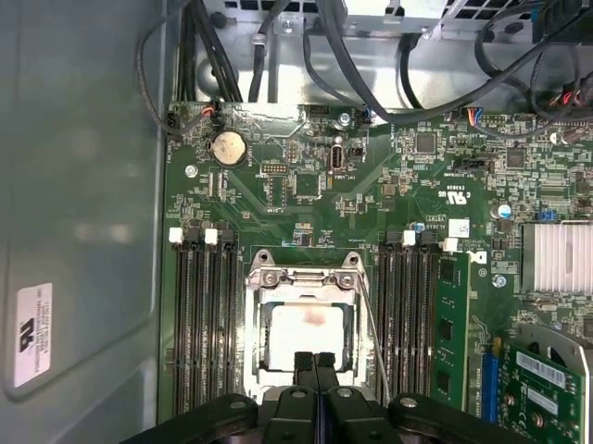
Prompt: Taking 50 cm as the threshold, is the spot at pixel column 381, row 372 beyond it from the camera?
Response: no

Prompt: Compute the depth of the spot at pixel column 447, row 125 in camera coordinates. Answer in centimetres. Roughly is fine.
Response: about 23 cm

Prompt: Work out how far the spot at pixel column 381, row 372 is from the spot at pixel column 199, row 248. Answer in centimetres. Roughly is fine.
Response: about 13 cm

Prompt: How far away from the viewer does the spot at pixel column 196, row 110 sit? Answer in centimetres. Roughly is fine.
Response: about 23 cm

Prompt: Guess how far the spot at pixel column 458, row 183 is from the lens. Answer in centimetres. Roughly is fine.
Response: about 23 cm

